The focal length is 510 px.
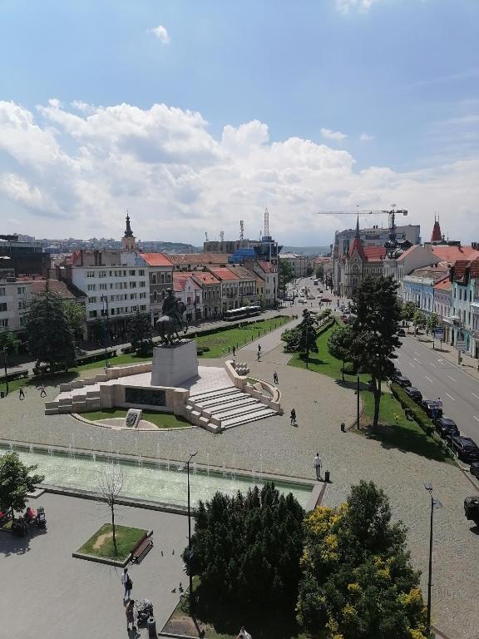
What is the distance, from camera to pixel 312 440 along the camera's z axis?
107ft

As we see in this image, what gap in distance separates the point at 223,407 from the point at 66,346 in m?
22.2

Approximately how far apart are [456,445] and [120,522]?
20.8 m

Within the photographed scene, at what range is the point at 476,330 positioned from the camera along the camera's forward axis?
60.5 meters

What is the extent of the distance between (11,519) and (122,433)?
1203 cm

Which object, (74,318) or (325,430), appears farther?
(74,318)

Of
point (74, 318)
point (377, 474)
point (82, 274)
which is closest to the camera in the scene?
point (377, 474)

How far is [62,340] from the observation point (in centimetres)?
5181

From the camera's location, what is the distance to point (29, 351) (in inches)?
2068

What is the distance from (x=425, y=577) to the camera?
19.0m

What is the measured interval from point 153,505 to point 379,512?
11.6 meters

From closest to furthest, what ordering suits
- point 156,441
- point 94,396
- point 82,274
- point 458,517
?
point 458,517
point 156,441
point 94,396
point 82,274

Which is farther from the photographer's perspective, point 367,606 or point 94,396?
point 94,396

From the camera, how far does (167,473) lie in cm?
2853

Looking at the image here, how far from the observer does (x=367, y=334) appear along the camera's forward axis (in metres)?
34.6

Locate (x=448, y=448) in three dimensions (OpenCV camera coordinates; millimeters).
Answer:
(13198, 8108, 31906)

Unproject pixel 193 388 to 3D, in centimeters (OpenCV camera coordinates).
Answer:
(-375, 564, 4103)

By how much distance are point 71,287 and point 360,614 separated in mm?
68647

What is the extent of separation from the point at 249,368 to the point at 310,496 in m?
30.5

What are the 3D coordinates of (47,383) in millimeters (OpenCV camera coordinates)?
(-18553, 6238, 48938)

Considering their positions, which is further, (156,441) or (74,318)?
(74,318)

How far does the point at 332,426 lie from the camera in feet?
117

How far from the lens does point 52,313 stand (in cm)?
5206
